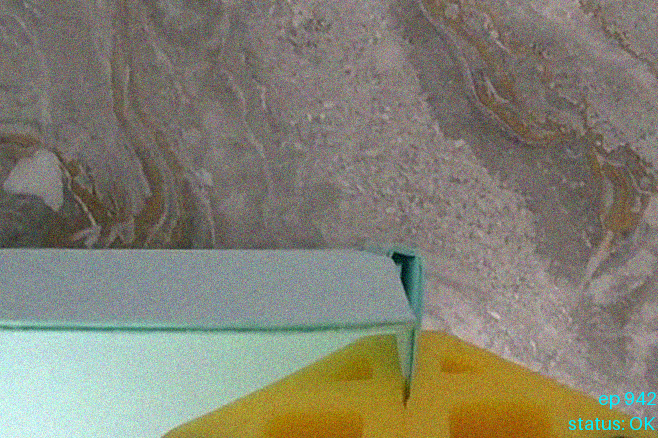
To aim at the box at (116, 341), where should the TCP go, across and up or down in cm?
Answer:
left: 4.2 cm / up: 0.4 cm
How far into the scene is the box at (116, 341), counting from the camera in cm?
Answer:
9.3 cm
